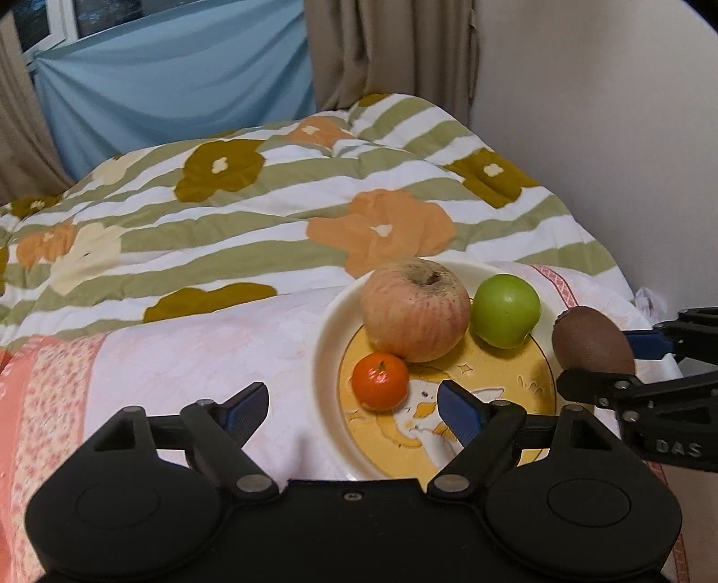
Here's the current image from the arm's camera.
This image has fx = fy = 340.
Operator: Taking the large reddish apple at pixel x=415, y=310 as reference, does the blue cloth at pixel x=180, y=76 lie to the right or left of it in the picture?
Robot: left
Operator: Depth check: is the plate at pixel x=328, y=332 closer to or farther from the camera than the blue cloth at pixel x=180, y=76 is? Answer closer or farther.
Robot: closer
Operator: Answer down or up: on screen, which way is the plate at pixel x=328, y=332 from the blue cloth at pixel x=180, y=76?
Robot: down
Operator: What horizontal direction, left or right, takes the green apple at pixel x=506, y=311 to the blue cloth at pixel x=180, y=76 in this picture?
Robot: left
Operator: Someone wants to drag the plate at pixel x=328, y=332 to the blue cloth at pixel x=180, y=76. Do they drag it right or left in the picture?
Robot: left
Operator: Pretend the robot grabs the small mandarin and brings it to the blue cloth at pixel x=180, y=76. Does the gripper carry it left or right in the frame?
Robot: left
